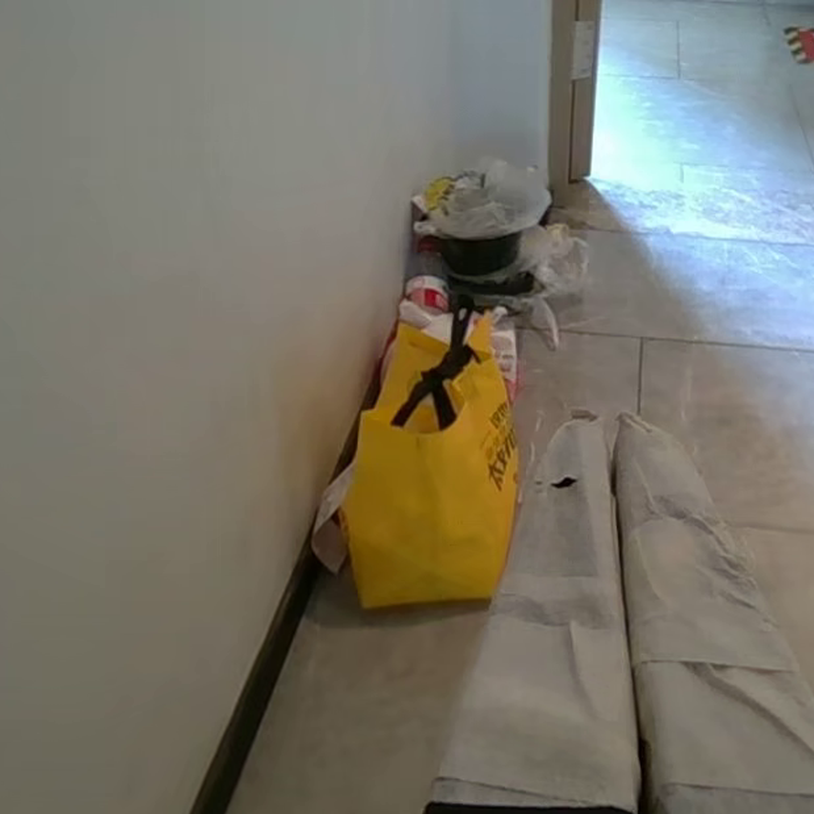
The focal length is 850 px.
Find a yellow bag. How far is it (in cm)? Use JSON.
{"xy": [429, 501], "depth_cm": 82.3}
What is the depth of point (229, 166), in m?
0.704
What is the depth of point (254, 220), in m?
0.761
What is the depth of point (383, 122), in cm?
112.7
